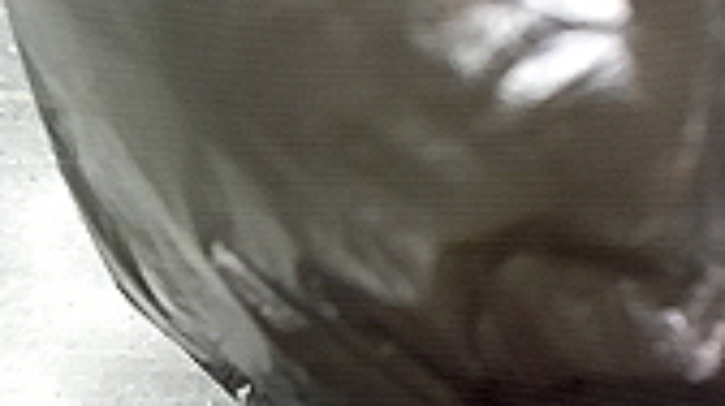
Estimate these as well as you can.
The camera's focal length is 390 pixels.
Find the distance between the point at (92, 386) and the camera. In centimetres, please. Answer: 20.9
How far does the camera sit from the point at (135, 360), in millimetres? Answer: 217
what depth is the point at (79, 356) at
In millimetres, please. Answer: 204
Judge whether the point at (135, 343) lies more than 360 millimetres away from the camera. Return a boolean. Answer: false
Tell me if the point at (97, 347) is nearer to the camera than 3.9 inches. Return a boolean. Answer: false
